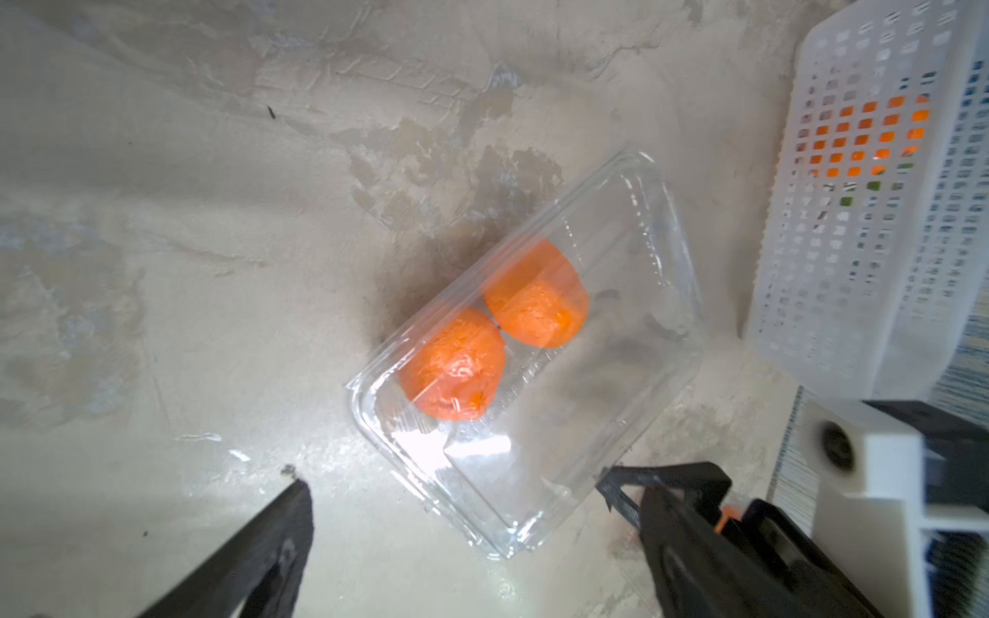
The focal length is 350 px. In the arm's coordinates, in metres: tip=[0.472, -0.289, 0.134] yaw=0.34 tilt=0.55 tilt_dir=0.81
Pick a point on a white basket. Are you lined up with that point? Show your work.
White basket: pixel (856, 268)
Going straight down, the gripper lands at: (382, 357)
Error right in the picture ~ 0.350 m
Error up in the picture ~ 0.030 m
Picture right, in the arm's axes = (cos(yaw), sin(yaw)) = (cos(0.34), sin(0.34)) = (0.943, 0.333)
Picture up, in the arm's axes = (-sin(yaw), cos(yaw)) = (-0.333, 0.943)
Move = error right * picture right + error up * picture up = 0.350 * (0.943, 0.333) + 0.030 * (-0.333, 0.943) = (0.320, 0.145) m
New position = tip + move = (0.472, -0.289) + (0.320, 0.145) = (0.792, -0.144) m
Distance to move = sqrt(0.320**2 + 0.145**2) = 0.351 m
Lined up (within 0.02 m)? 0.351 >= 0.02, so no
